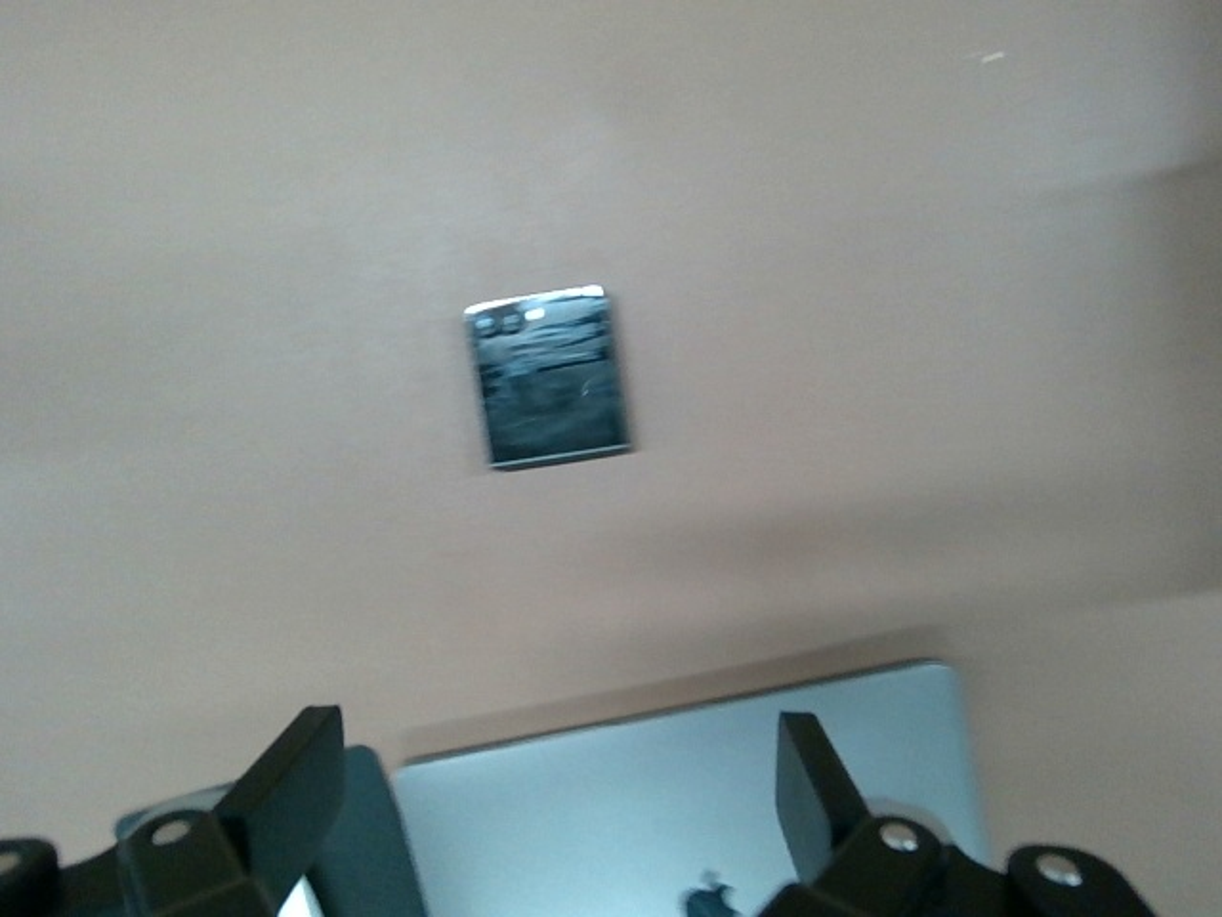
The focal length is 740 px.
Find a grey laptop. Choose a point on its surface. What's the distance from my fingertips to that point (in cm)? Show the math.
Where the fingertips would meet: at (567, 730), depth ≈ 16.4 cm
Grey laptop: at (613, 820), depth ≈ 39.4 cm
Forward = object depth - fingertip depth = 39.4 - 16.4 = 23.0 cm
Right of the fingertips ≈ 1.0 cm
Down from the fingertips ≈ 13.3 cm
Straight-line distance = √(forward² + right² + down²) = √(23.0² + 1.0² + 13.3²) = 26.6 cm
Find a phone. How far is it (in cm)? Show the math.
Position in the image: (541, 344)
Opposite edges: (534, 294), (560, 462)
Apparent size = √((560 - 534)² + (462 - 294)²) = 170 px
Real size ≈ 8.7 cm
Distance = focal length × real size / apparent size = 740 × 8.7 / 170 = 37.9 cm
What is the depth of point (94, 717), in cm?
41.3
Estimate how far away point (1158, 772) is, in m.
0.390
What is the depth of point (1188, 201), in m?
0.361
